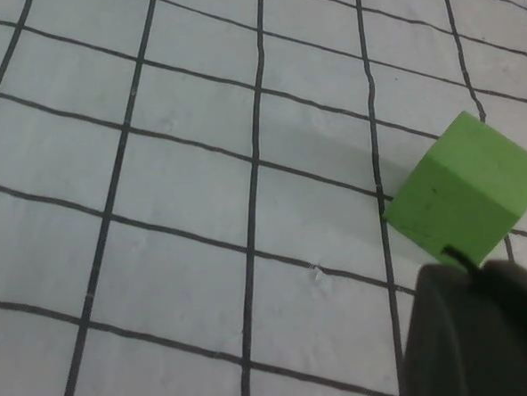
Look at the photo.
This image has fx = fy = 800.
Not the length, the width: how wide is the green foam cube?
~3.6 centimeters
